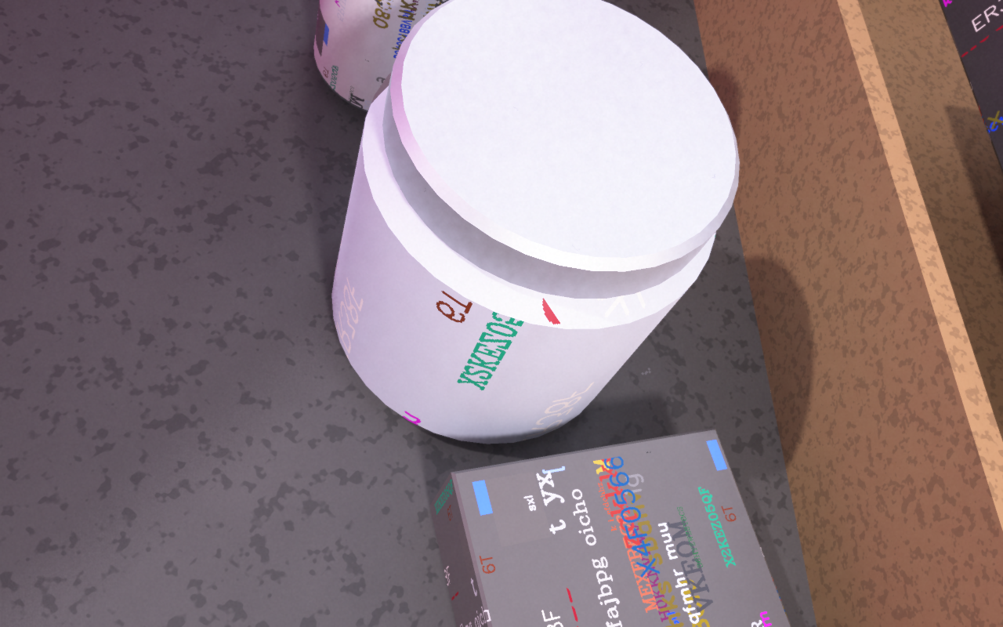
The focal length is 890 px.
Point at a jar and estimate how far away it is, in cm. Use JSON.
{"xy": [525, 212], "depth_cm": 17.7}
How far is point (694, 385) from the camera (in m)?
0.283
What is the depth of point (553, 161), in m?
0.186
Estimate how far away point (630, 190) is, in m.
0.188
